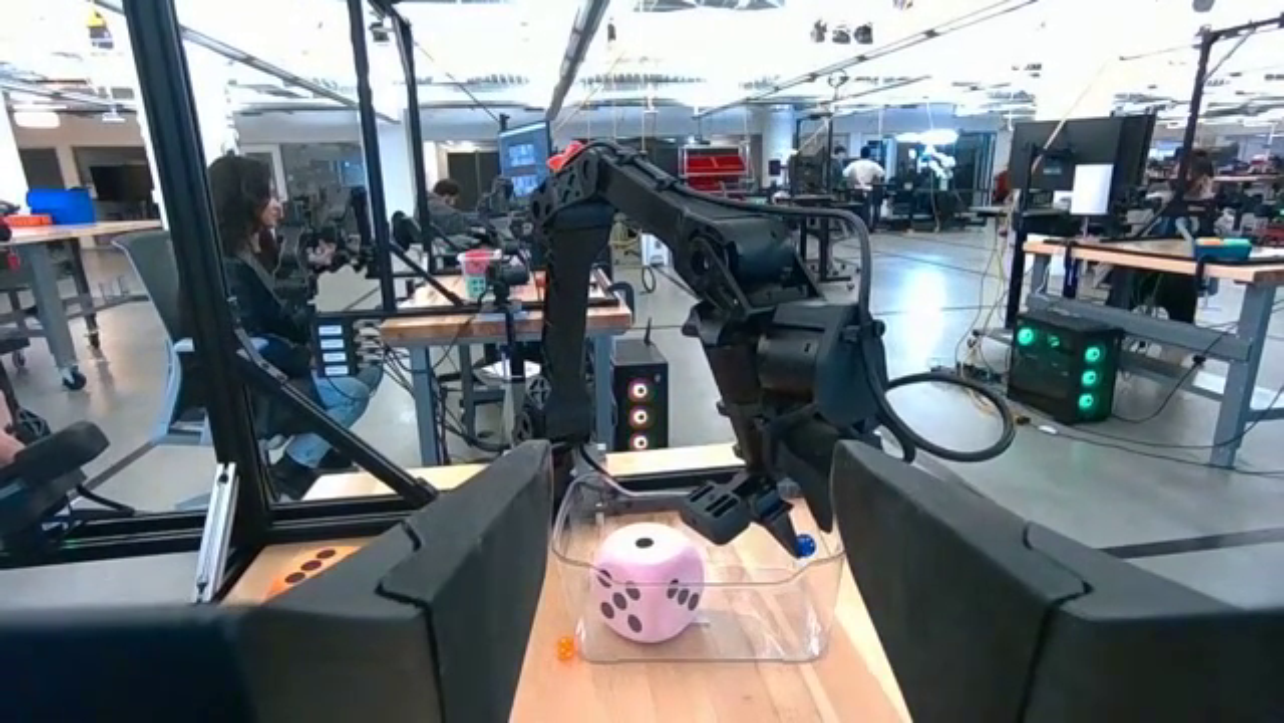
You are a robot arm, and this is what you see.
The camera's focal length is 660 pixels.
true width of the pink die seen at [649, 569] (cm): 9.7
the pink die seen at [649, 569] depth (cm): 56.9
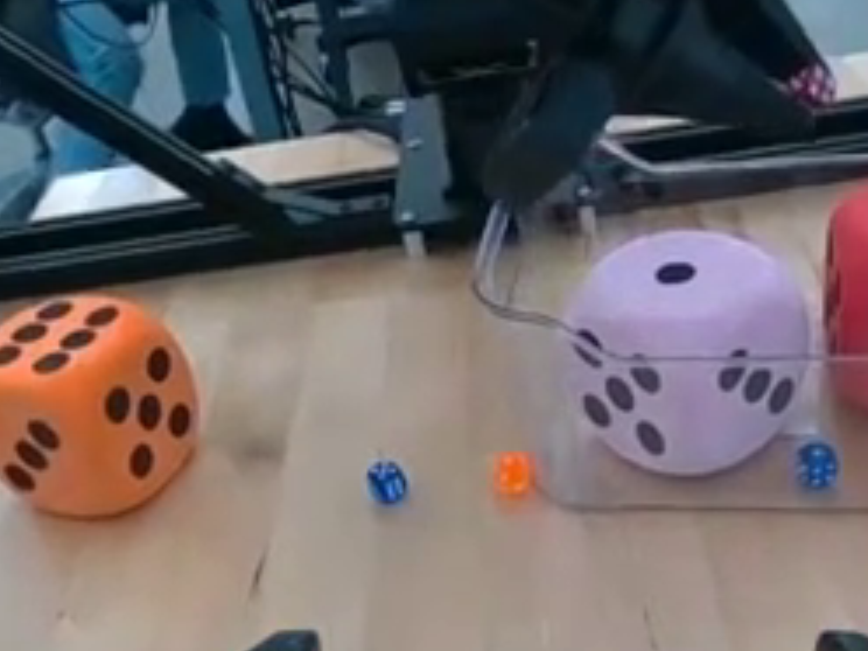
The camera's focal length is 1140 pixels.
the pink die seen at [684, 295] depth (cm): 47.1
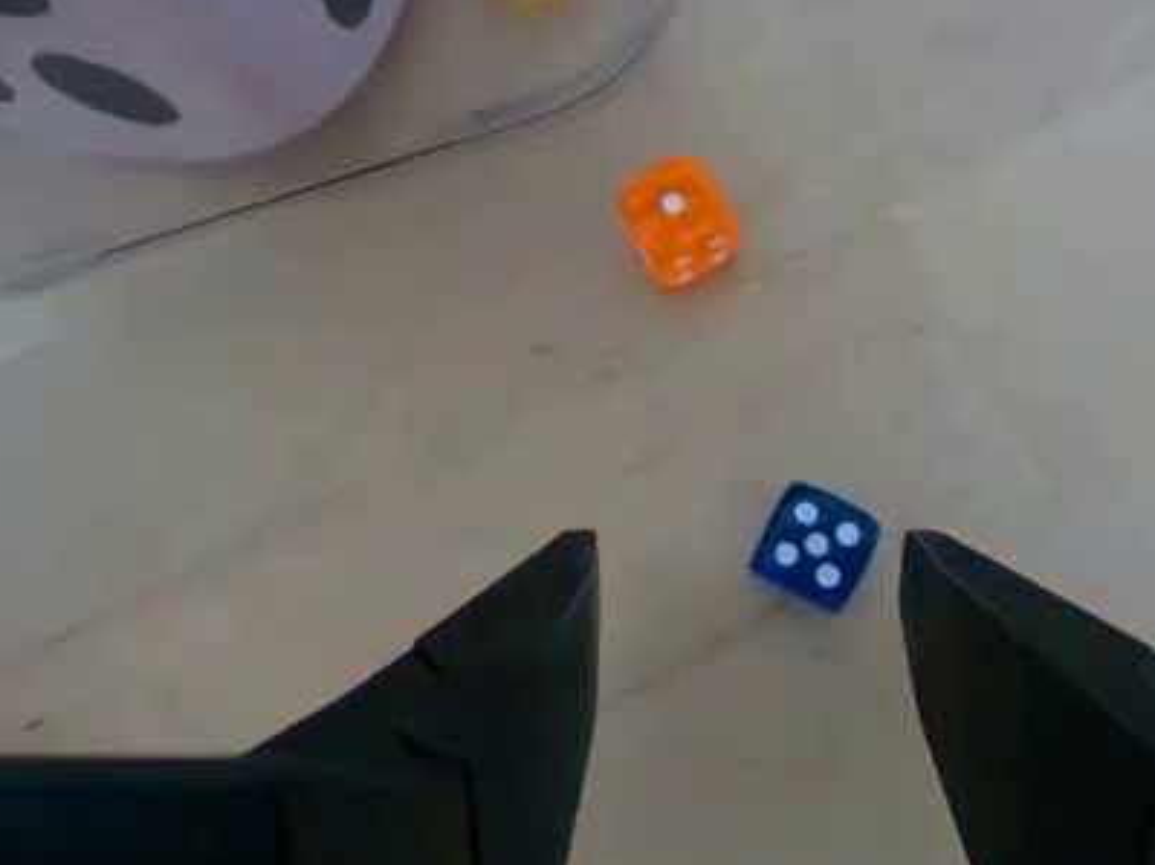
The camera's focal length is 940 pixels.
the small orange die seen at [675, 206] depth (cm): 13.6
